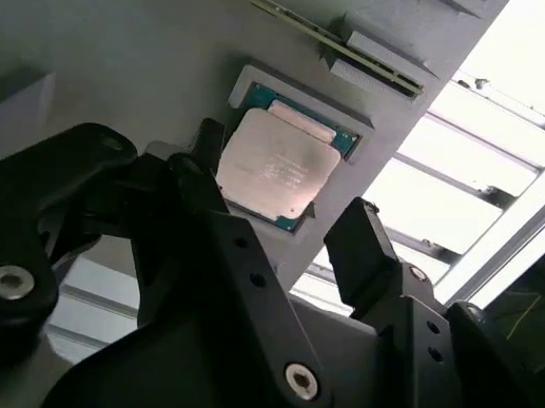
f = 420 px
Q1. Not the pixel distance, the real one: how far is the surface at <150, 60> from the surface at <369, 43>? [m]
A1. 0.085 meters

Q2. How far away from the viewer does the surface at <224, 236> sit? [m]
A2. 0.084 meters

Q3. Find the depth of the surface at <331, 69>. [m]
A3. 0.140 meters

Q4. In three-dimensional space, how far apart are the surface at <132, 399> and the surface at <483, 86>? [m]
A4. 0.177 meters

